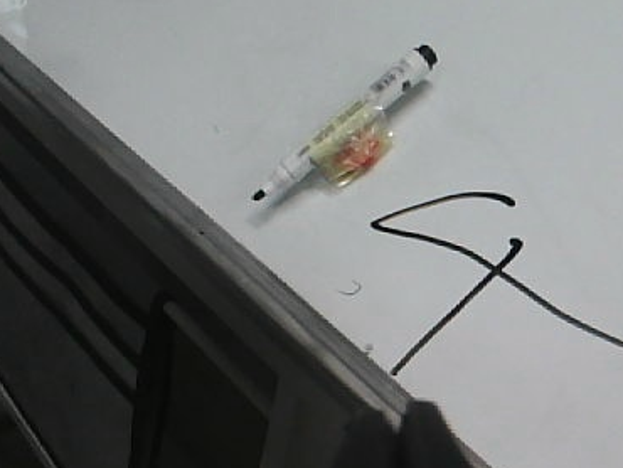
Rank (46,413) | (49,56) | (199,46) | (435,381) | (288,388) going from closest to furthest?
(435,381)
(288,388)
(199,46)
(49,56)
(46,413)

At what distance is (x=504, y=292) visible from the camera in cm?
39.5

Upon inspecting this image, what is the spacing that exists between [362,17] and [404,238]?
169mm

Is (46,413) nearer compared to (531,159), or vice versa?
(531,159)

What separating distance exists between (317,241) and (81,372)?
393mm

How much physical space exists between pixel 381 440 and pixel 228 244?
0.389m

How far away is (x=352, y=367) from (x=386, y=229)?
0.081 meters

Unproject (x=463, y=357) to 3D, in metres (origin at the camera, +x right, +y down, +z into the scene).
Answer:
(0.073, 0.059, 0.388)

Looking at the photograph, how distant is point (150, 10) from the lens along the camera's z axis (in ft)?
2.040

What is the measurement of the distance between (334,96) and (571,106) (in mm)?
148

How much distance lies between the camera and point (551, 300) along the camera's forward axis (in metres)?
0.383

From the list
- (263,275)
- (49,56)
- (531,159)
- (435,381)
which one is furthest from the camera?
(49,56)

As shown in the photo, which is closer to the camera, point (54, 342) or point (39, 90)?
point (39, 90)

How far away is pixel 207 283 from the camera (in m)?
0.502

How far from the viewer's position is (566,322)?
1.227 ft

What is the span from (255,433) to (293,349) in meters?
0.170

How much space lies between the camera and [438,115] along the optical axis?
1.528ft

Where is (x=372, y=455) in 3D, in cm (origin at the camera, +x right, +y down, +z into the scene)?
(0.7, 2.6, 9.5)

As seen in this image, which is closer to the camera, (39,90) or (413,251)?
(413,251)

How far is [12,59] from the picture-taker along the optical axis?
650 millimetres

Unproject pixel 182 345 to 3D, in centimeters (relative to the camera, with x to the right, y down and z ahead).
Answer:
(-9.8, 8.6, 64.9)

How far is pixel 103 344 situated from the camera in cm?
71.7

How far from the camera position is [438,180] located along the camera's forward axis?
44.4cm
